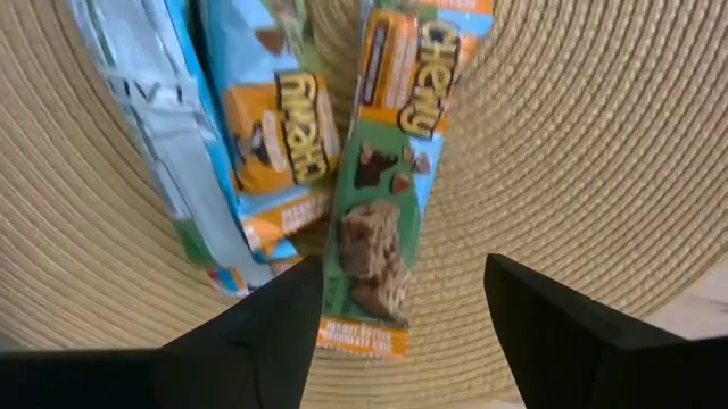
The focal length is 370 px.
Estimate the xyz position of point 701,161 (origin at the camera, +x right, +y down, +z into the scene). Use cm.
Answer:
(13.1, -1.7, 14.3)

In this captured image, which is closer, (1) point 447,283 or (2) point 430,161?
(2) point 430,161

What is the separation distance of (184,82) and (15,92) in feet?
0.228

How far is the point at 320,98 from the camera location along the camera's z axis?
10.9cm

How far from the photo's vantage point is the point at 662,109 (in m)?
0.137

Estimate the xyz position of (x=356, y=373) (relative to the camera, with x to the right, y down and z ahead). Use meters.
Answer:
(-0.005, 0.074, 0.164)

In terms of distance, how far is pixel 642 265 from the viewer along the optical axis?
0.156 metres

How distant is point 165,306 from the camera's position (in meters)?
0.147

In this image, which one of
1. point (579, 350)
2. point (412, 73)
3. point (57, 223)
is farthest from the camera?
point (57, 223)

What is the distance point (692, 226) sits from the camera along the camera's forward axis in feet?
0.498

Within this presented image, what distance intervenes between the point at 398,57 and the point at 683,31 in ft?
0.343

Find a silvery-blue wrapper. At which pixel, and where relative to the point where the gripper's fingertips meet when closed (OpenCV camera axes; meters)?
[143, 114], offset (-0.072, -0.044, -0.009)

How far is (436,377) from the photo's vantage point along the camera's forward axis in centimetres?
16.6

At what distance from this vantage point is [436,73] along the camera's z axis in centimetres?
10.8

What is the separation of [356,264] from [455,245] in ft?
0.142

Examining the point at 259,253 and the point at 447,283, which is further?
the point at 447,283

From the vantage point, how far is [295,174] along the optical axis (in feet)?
0.372

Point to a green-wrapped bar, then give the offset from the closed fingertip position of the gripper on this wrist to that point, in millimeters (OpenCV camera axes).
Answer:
[380,194], offset (-6, -22, 10)
